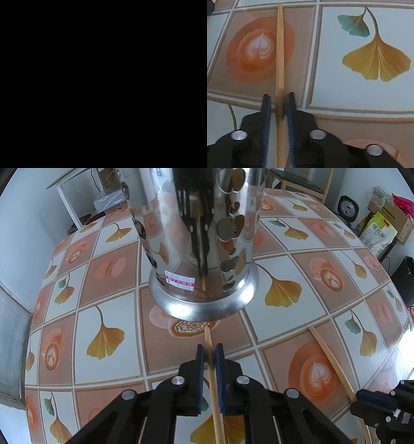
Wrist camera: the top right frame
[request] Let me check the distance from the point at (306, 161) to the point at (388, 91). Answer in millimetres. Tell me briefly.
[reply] roughly 79 millimetres
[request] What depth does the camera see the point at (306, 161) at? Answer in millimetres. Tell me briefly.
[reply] Close to 73 millimetres.
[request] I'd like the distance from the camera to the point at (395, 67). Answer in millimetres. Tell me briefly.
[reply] Somewhere near 126 millimetres.
